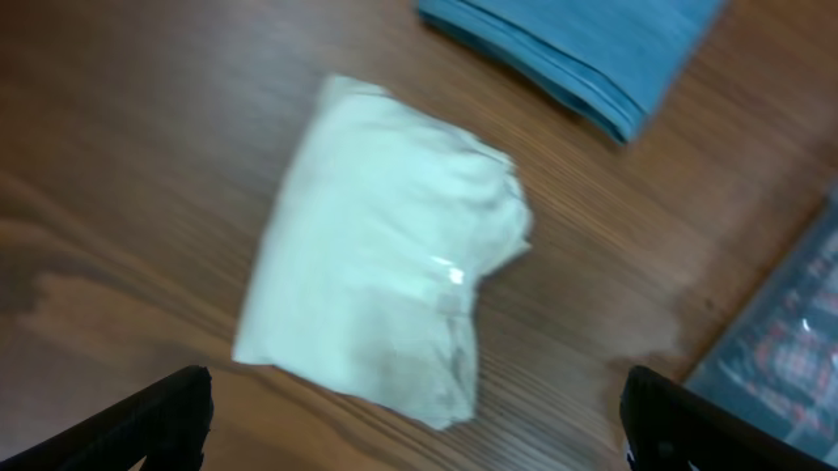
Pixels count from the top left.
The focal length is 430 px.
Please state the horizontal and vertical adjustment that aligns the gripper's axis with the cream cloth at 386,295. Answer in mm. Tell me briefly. Move 20 mm left and 73 mm down.
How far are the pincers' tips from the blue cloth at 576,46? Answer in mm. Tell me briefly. I estimate 245 mm.
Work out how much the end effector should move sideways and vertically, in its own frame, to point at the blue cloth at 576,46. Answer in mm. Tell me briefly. You'd move 97 mm right and 63 mm up.
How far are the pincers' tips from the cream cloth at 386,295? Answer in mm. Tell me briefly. I estimate 164 mm.
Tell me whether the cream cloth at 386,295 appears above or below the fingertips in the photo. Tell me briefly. The cream cloth at 386,295 appears above the fingertips in the photo.
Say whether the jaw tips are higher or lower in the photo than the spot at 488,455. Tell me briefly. In the photo, the jaw tips appear higher than the spot at 488,455.
